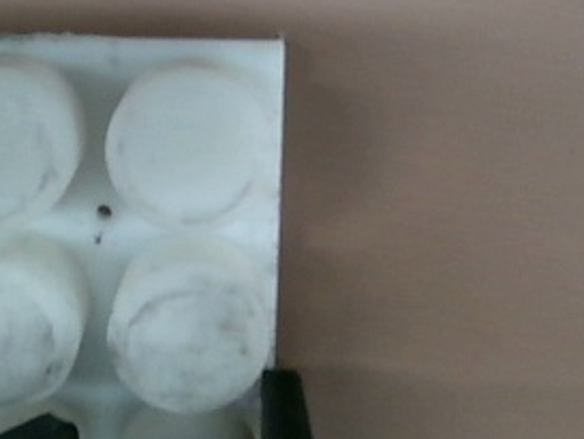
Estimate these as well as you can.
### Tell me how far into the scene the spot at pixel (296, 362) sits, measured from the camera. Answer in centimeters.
16.9

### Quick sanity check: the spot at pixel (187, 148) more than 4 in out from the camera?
Yes.

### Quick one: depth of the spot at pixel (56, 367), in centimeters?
13.4

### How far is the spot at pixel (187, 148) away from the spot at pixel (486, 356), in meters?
0.081

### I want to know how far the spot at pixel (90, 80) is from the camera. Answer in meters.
0.134

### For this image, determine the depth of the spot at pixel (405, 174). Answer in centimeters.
15.9

